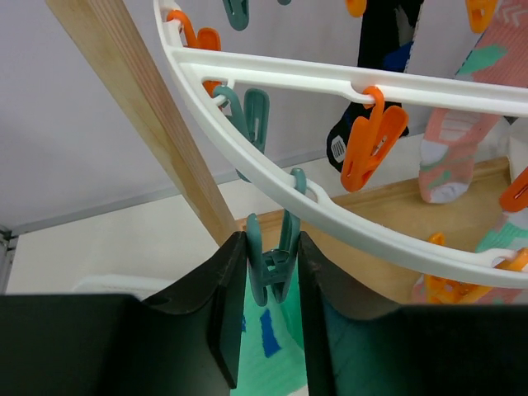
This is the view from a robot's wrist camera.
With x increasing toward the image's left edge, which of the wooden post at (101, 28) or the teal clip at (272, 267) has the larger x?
The wooden post.
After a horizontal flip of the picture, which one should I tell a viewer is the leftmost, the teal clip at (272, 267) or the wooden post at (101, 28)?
The teal clip.
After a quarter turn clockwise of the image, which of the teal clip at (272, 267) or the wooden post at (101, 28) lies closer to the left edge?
The teal clip.
